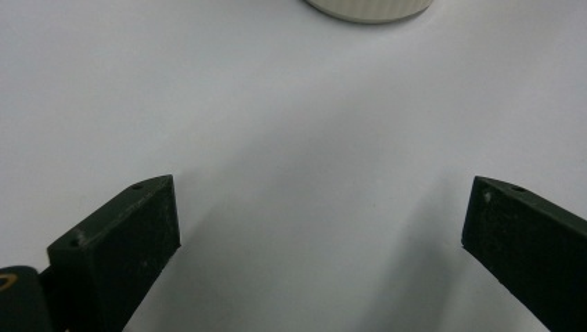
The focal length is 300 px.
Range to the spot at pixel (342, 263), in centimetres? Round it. From the lens, the spot at pixel (342, 263) is about 10 cm away.
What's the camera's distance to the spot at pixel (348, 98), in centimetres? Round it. Along the camera's viewing axis, the spot at pixel (348, 98) is 13 cm out.
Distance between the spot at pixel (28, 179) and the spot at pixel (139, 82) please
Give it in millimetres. The spot at pixel (28, 179) and the spot at pixel (139, 82) are 54 mm apart.
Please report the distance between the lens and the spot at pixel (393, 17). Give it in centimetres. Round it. The spot at pixel (393, 17) appears at a camera distance of 14 cm.
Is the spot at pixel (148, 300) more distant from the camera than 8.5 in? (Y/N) N
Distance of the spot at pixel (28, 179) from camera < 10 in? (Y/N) Y
